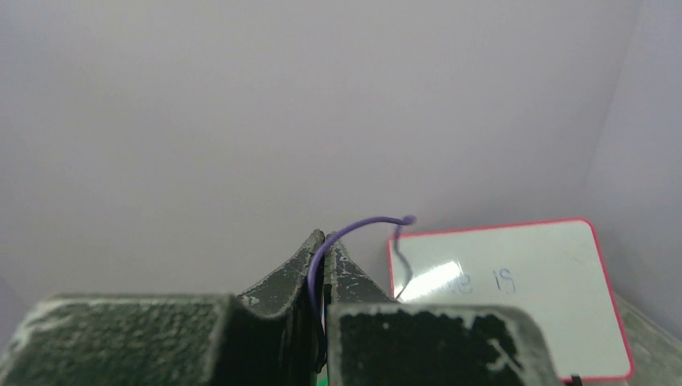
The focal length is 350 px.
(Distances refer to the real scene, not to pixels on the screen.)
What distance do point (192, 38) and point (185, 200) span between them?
25.9 cm

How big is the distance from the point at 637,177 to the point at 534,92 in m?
0.305

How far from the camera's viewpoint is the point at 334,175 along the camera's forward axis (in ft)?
2.142

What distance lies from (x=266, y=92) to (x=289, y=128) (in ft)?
0.226

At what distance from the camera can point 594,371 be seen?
0.628 metres

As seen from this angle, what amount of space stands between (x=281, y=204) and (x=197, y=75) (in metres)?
0.260

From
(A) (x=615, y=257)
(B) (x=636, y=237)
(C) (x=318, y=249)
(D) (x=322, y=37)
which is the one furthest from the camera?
(A) (x=615, y=257)

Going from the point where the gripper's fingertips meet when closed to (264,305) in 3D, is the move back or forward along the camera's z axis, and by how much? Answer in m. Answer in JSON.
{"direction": "back", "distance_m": 0.077}

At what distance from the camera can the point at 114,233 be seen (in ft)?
1.893

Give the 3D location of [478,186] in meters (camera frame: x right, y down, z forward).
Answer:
(0.309, -0.020, 0.771)

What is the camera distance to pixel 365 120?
0.618 meters

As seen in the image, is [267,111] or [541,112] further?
[541,112]

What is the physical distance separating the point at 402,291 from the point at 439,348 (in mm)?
725

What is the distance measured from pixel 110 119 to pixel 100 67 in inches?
2.77

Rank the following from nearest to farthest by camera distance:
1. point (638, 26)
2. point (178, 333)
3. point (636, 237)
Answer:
point (178, 333)
point (638, 26)
point (636, 237)

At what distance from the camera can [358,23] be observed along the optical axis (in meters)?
0.532

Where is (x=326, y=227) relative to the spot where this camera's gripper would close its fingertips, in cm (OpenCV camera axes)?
(-2.2, 4.9, 55.4)

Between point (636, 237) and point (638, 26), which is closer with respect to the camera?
point (638, 26)

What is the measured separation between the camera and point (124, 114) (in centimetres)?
49.6

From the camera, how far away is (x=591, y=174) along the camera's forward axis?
842 millimetres

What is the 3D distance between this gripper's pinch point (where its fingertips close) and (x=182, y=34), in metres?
0.448

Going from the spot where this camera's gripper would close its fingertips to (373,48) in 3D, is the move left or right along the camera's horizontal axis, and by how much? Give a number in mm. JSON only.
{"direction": "right", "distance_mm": 60}

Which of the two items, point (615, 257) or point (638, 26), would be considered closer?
point (638, 26)

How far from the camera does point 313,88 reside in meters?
0.562

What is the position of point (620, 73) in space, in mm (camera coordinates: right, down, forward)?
(587, -255, 718)

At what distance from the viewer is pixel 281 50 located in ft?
1.698

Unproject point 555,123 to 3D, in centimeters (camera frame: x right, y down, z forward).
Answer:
(46.8, -15.6, 74.8)
